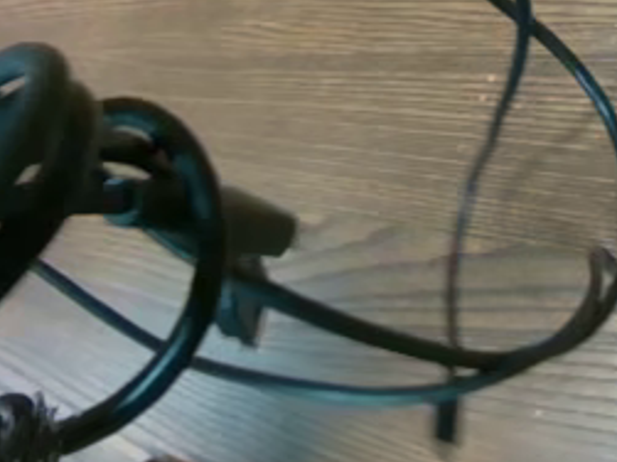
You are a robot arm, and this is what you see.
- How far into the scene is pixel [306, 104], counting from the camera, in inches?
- Maybe 18 in.
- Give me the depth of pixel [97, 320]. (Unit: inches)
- Roughly 26 in from the viewpoint.
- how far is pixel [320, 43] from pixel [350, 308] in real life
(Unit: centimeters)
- It's about 15 cm.
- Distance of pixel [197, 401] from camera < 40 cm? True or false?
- false
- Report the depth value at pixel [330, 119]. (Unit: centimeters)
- The depth is 45 cm.
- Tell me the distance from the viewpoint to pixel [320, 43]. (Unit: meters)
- Estimated at 0.44 m.
